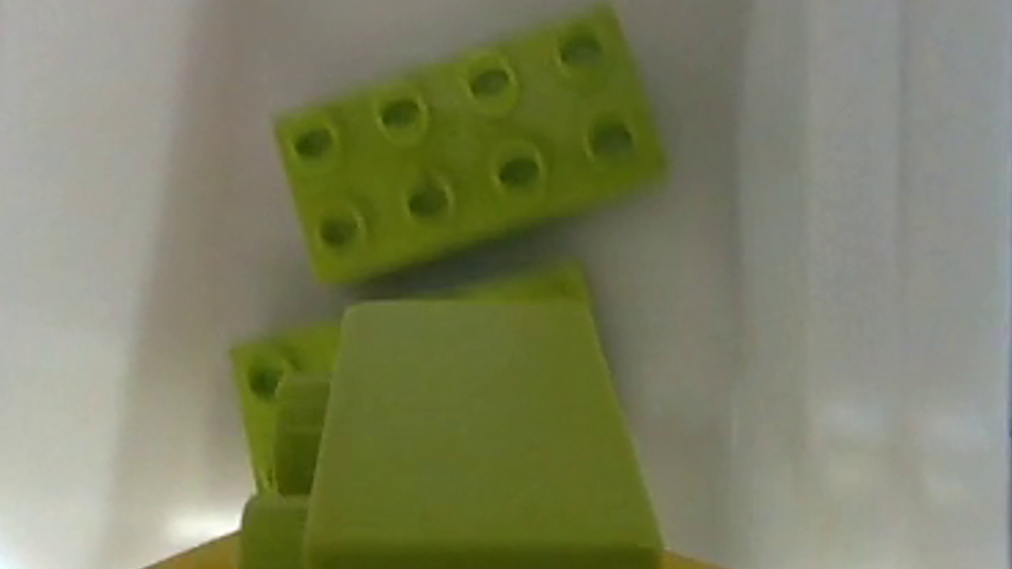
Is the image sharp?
No, it looks soft and slightly blurry.
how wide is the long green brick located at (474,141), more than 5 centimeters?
no
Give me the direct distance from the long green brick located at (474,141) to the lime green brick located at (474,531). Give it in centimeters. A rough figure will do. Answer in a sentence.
The 3D distance between the long green brick located at (474,141) and the lime green brick located at (474,531) comes to 13 centimeters.
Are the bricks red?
No, they're lime green.
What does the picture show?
Lime green studded toy bricks sit against a pale, whitish background, with one held close to the camera and partly covering another.
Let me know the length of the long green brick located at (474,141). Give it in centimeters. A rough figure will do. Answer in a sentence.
Tip to tip, the long green brick located at (474,141) measures about 6 centimeters.
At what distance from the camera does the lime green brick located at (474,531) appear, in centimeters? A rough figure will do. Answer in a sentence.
The distance between the camera and the lime green brick located at (474,531) comes out to 6 centimeters.
